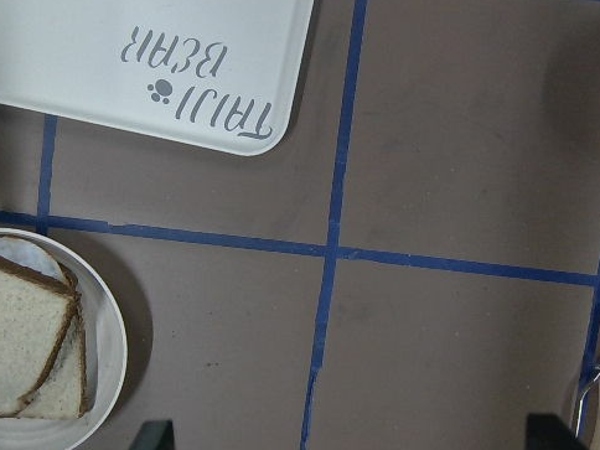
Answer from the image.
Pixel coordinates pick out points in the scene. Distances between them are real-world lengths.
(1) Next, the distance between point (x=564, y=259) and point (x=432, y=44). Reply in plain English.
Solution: The distance is about 216 millimeters.
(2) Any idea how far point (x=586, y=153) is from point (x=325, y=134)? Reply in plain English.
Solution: About 222 millimeters, straight-line.
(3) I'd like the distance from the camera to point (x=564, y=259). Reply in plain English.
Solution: Looks like 495 millimeters.
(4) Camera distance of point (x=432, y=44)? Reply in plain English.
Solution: Around 476 millimeters.
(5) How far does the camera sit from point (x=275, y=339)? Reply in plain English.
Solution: It's about 499 millimeters away.
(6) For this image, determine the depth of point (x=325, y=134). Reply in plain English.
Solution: Close to 482 millimeters.
